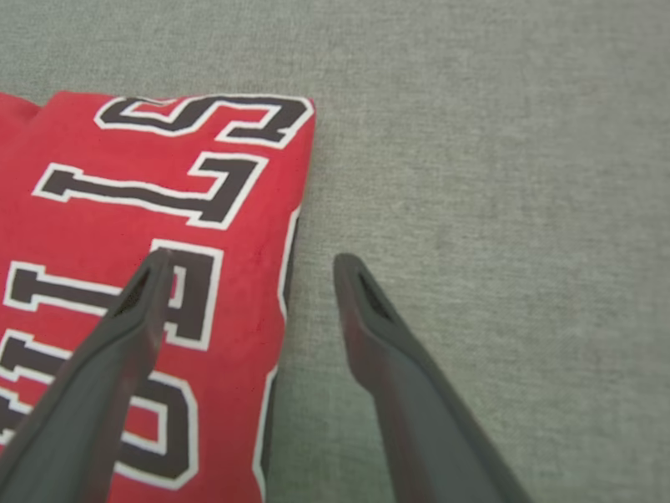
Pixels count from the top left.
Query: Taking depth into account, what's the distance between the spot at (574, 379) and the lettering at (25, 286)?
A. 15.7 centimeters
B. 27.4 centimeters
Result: A
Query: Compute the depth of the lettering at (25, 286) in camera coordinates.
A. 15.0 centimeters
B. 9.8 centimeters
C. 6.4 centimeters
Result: B
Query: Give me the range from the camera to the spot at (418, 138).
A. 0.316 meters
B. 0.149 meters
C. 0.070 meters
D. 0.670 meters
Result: B
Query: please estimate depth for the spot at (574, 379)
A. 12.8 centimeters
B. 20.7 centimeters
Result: A
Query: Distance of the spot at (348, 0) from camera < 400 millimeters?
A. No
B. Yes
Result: B
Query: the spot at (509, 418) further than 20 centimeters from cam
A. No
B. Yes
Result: A
